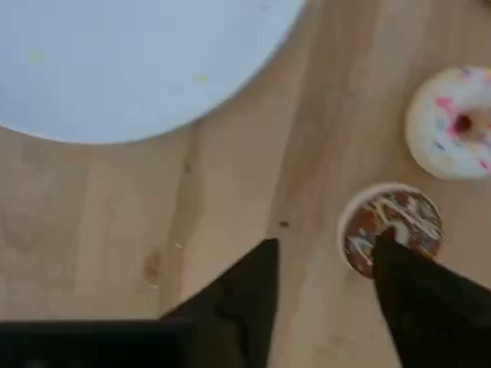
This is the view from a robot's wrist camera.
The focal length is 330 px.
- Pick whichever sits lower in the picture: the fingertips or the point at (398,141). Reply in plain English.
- The fingertips are lower in the picture.
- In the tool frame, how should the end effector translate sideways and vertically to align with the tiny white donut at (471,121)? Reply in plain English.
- In the end effector's frame, pointing the fingers straight at the tiny white donut at (471,121) calls for a shift of 6.6 centimetres to the right and 3.4 centimetres up.
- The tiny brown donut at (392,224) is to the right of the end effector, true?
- Yes.
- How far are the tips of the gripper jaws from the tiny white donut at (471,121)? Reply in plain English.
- The tiny white donut at (471,121) lies roughly 8.8 centimetres from the fingertips.
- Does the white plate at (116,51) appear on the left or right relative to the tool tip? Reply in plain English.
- For alignment with the white plate at (116,51), the direction of travel is left.
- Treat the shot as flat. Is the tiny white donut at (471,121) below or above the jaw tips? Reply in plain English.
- The tiny white donut at (471,121) appears above the jaw tips in the shot.
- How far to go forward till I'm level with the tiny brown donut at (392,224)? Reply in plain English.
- The remaining forward travel before the fingers are even with the tiny brown donut at (392,224) is 3.1 centimetres.
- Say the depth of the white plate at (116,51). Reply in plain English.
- The photo places the white plate at (116,51) at a depth of 14.5 centimetres.
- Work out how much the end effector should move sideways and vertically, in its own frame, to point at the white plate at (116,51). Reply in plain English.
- To center the white plate at (116,51) on the tool axis, the gripper moves 8.8 centimetres to the left and 6.2 centimetres up.
